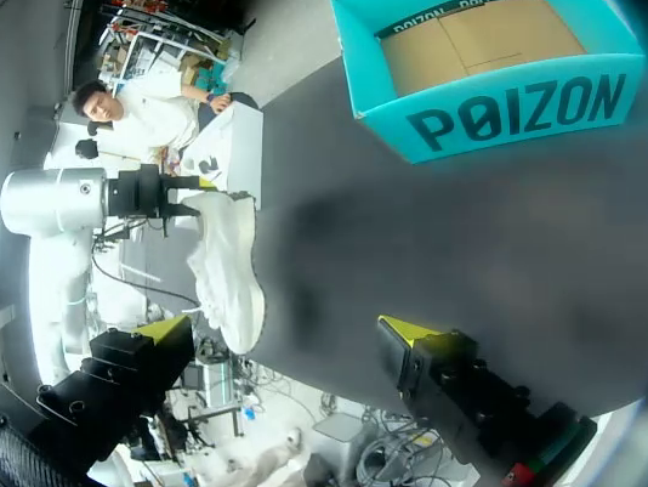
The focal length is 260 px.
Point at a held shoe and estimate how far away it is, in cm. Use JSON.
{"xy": [226, 273], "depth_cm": 39.6}
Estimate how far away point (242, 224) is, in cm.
43.6
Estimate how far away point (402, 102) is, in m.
0.213
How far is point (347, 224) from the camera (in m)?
0.438
